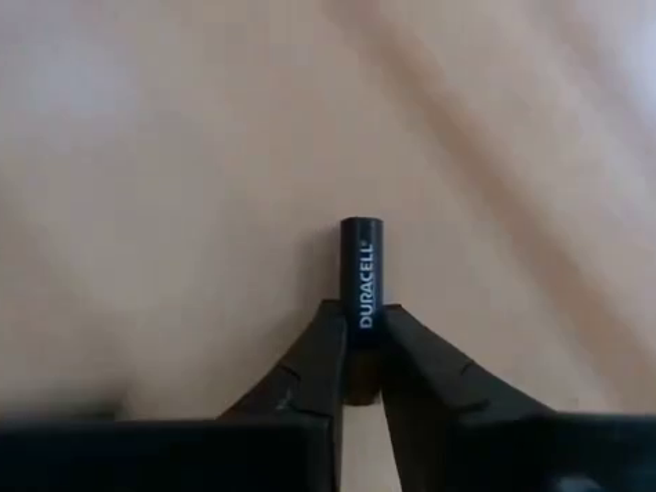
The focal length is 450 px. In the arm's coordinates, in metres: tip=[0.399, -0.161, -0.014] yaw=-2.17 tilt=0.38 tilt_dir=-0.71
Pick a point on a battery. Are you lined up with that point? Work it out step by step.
Battery: at (363, 282)
Spot straight below the gripper: (364, 327)
Gap right in the image ≈ -0.003 m
Gap up in the image ≈ 0.011 m
Image right, in the arm's axes = (cos(yaw), sin(yaw)) = (cos(-2.17), sin(-2.17)) = (-0.564, -0.826)
Image up, in the arm's axes = (-sin(yaw), cos(yaw)) = (0.826, -0.564)
Move = gap right × image right + gap up × image up = -0.003 × (-0.564, -0.826) + 0.011 × (0.826, -0.564) = (0.011, -0.004) m
New position = tip + move = (0.399, -0.161) + (0.011, -0.004) = (0.410, -0.165) m
Length of the move = √(0.011² + (-0.004)²) = 0.012 m
Lined up (within 0.02 m)? 0.012 < 0.02, so yes
